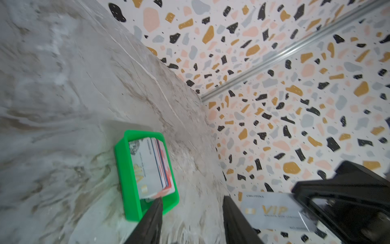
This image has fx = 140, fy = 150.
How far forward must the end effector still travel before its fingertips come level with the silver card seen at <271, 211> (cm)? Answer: 3.2 cm
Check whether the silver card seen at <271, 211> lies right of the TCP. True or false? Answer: True
